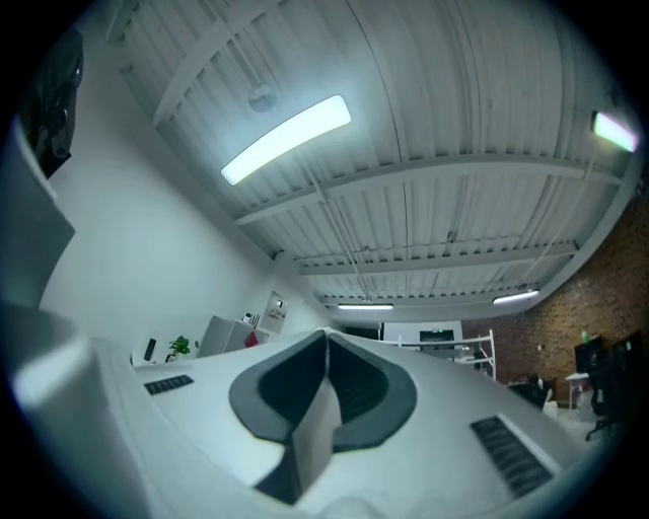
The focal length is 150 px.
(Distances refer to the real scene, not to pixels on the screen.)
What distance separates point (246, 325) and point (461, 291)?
12.889ft

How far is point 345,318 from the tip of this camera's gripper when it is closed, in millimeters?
4313

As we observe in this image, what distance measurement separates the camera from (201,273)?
149.7 centimetres

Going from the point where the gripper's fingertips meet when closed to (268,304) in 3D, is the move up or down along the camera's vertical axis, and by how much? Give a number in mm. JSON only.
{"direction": "down", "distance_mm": 647}

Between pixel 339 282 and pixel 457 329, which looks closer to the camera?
pixel 339 282

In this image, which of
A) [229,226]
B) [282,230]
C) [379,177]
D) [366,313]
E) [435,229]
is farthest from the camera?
[366,313]

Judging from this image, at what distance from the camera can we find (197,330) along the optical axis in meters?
1.334

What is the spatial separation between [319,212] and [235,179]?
3.287ft

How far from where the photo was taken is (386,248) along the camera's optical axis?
2.104m

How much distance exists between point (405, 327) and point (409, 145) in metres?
5.753

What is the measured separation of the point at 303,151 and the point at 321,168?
23.9 centimetres

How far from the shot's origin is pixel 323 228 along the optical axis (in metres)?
2.051

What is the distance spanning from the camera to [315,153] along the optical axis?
1250mm

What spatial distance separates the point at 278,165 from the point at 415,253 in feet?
6.935

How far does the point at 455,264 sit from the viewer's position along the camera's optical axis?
1.829m

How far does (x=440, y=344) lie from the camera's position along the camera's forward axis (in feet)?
7.963

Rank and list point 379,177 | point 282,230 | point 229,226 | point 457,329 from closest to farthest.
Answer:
point 379,177, point 229,226, point 282,230, point 457,329

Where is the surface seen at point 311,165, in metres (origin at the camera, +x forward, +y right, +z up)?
(1.354, -0.152, 0.900)

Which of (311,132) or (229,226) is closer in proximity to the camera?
(311,132)

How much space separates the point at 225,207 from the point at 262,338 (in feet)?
5.833

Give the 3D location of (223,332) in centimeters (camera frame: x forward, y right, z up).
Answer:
(129.3, -105.9, -76.7)

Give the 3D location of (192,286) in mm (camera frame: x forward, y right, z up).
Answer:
(1379, -1525, -321)

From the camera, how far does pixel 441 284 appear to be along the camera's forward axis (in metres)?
2.569

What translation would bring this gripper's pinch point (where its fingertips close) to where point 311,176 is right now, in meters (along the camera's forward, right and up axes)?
(1.103, -0.125, 0.745)

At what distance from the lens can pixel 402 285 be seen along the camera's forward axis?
2.881 m

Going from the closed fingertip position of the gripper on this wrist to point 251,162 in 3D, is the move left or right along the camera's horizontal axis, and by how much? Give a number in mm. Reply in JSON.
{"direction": "left", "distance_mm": 557}

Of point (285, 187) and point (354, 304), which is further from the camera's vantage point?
point (354, 304)
